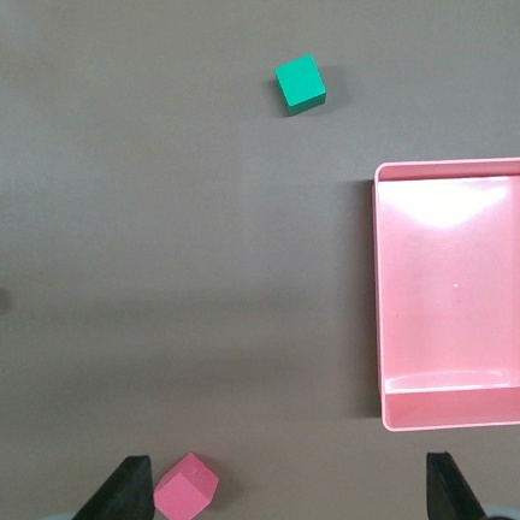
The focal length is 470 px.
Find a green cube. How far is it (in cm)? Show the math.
Position in the image: (300, 81)
Edges: (283, 91), (320, 77)
Span in the image = sqrt((320 - 283)**2 + (91 - 77)**2) = 40 px
Physical span ~ 4.8 cm
Depth = focal length * physical span / span in the image = 470 * 4.8 / 40 = 56.4 cm
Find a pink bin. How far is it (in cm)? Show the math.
Position in the image: (479, 237)
Edges: (478, 160), (485, 424)
Span in the image = sqrt((485 - 478)**2 + (424 - 160)**2) = 264 px
Physical span ~ 32.6 cm
Depth = focal length * physical span / span in the image = 470 * 32.6 / 264 = 58.0 cm
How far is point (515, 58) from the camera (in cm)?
60.8
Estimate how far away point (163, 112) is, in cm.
61.6
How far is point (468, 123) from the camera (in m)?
0.619
